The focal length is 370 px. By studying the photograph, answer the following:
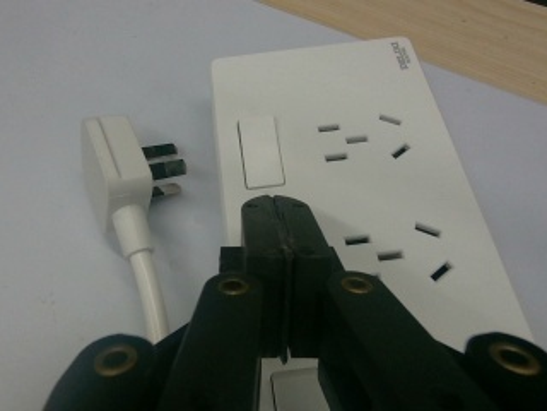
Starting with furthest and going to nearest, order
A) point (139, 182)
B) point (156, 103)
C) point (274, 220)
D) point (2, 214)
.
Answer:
1. point (156, 103)
2. point (2, 214)
3. point (139, 182)
4. point (274, 220)

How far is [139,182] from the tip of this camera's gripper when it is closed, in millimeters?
47

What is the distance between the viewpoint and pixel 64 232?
14.5 centimetres

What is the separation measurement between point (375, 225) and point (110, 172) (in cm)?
8.9

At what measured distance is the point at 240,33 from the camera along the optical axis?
0.641 ft

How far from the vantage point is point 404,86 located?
5.84 inches

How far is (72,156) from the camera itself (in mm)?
160

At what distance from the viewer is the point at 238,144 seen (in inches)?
5.38

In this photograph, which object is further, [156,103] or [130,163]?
[156,103]

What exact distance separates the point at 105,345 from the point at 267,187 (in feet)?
0.267

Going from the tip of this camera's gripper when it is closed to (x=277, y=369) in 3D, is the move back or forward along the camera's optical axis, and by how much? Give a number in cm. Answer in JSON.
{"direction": "back", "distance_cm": 1.9}

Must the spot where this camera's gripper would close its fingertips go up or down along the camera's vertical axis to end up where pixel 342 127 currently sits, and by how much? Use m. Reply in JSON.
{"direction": "up", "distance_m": 0.035}

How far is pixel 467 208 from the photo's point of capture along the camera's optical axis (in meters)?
0.128

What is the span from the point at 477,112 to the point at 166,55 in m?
0.151

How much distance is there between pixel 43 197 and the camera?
0.151m

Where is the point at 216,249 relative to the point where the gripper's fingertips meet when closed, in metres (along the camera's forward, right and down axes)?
(0.032, -0.021, 0.011)

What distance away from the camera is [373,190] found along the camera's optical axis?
0.130 m

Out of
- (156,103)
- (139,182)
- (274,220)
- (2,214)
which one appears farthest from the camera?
(156,103)

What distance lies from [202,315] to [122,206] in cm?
7.6

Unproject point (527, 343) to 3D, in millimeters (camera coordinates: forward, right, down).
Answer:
(62, 40, 22)

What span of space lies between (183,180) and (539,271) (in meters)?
0.140

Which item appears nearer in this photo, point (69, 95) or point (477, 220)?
point (477, 220)

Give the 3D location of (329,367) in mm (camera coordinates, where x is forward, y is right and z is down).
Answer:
(74, 11, 32)

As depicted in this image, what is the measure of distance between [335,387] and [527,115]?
0.163 m

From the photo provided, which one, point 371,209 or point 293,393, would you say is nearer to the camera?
point 293,393

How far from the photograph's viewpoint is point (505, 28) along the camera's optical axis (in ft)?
0.753

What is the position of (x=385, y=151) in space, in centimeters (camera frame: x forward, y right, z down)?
(13.6, 3.9, -1.9)
